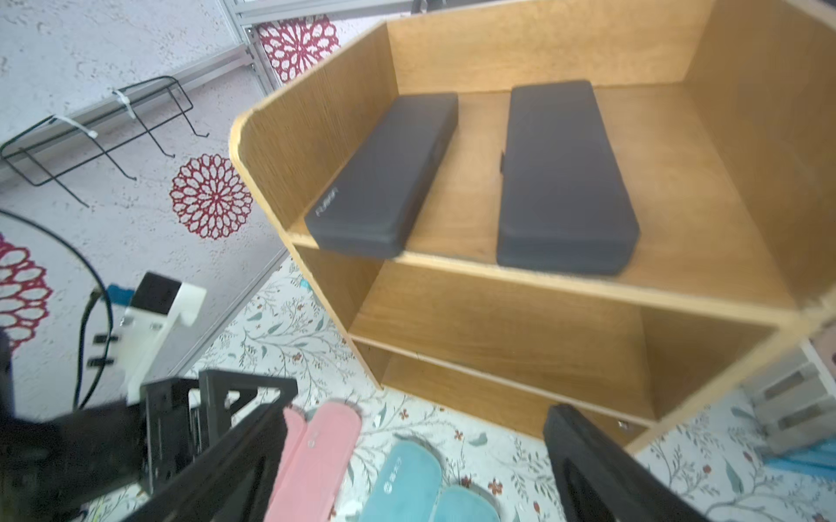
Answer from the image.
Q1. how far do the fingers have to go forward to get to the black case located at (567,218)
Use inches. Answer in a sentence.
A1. Projected onto the approach axis, the distance from the fingertips to the black case located at (567,218) comes to 3.4 inches.

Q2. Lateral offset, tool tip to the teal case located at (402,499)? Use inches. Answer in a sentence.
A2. Relative to the jaws, the side-to-side position of the teal case located at (402,499) is 0.7 inches left.

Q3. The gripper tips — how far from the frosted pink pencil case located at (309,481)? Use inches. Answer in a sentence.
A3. Distance from the claw tips to the frosted pink pencil case located at (309,481) is estimated at 16.7 inches.

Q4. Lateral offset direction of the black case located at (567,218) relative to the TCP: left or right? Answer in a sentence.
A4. Relative to the end effector, the black case located at (567,218) falls on the right.

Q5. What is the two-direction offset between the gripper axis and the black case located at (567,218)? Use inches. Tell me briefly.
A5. Move the gripper 3.2 inches right and 1.4 inches up.

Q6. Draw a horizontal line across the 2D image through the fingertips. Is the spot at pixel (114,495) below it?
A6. Yes.

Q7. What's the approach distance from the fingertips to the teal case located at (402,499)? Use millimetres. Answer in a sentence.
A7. Looking down the gripper's axis, the fingertips are behind the teal case located at (402,499) by 145 millimetres.

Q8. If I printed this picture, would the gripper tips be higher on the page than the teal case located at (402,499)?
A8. Yes.

